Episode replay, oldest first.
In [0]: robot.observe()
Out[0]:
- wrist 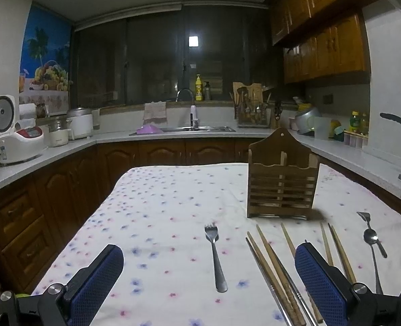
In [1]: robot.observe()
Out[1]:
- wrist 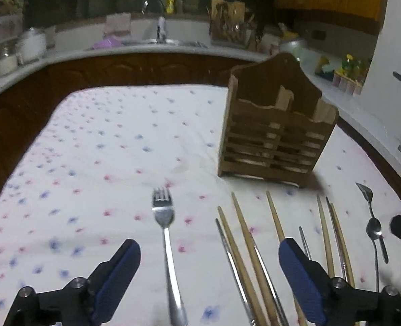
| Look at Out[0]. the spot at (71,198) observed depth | 113 cm |
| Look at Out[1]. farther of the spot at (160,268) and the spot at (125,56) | the spot at (125,56) |
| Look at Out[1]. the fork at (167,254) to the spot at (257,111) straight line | 19 cm |
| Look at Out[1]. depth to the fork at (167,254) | 19 cm |
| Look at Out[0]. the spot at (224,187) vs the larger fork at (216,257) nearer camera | the larger fork at (216,257) |
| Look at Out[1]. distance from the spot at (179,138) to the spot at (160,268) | 23 cm |
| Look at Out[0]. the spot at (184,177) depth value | 67 cm |
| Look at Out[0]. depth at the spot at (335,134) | 131 cm |
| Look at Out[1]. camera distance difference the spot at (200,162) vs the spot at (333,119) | 9 cm |
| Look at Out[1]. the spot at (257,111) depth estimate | 24 cm |
